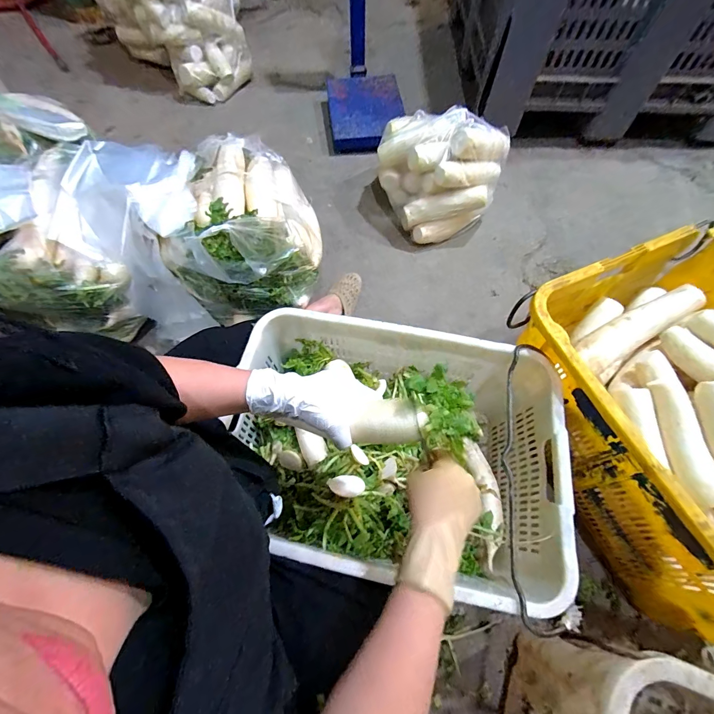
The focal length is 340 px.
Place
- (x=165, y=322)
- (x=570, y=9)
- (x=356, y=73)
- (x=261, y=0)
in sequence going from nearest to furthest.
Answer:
1. (x=165, y=322)
2. (x=570, y=9)
3. (x=356, y=73)
4. (x=261, y=0)

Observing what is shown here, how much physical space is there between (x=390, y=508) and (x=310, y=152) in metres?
1.33

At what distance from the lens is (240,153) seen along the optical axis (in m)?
0.81

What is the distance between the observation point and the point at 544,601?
1.565 feet

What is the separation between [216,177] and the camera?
0.79 meters

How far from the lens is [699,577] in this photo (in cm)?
50.5

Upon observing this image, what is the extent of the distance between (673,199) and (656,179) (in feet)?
0.38

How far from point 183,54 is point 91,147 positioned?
100.5 cm

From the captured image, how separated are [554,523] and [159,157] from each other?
1.08 metres

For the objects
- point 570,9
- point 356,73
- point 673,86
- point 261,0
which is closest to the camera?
point 570,9

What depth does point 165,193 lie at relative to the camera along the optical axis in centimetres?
74.9

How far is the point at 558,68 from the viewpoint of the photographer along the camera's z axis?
1.15m

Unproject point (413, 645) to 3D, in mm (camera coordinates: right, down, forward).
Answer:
(52, 266, 313)

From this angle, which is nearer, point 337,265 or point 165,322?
point 165,322

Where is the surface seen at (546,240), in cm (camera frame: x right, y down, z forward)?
(64.3, -39.4, 115.1)

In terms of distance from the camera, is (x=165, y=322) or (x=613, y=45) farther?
(x=613, y=45)

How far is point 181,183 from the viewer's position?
0.76 meters

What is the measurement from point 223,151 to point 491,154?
28.99 inches

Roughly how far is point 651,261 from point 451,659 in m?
0.92

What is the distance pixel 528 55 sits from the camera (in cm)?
111.6

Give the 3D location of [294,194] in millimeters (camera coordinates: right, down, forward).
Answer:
(-159, -416, 869)

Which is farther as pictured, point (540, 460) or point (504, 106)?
point (504, 106)

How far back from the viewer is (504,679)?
64.7cm
